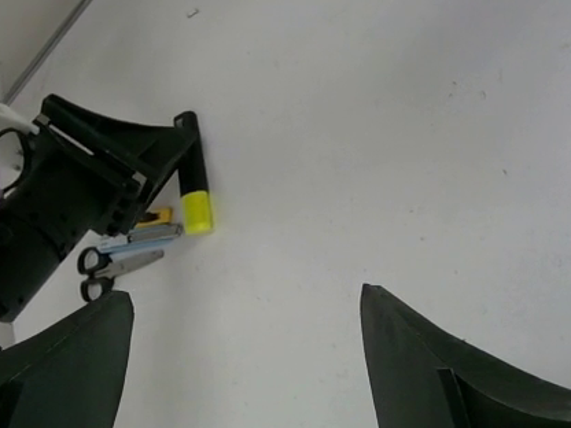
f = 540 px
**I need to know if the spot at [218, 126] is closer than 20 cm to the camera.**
no

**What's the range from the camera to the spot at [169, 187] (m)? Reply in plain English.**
Looking through the camera, the spot at [169, 187] is about 0.497 m away.

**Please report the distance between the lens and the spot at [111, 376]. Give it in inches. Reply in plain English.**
Relative to the camera, the spot at [111, 376] sits at a depth of 5.0 in.

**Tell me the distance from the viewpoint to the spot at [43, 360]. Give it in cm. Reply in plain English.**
From where the picture was taken, the spot at [43, 360] is about 9.2 cm away.

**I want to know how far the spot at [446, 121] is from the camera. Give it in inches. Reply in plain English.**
The range from the camera to the spot at [446, 121] is 12.3 in.

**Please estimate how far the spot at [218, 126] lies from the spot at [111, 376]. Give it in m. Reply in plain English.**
Taking depth into account, the spot at [218, 126] and the spot at [111, 376] are 0.343 m apart.

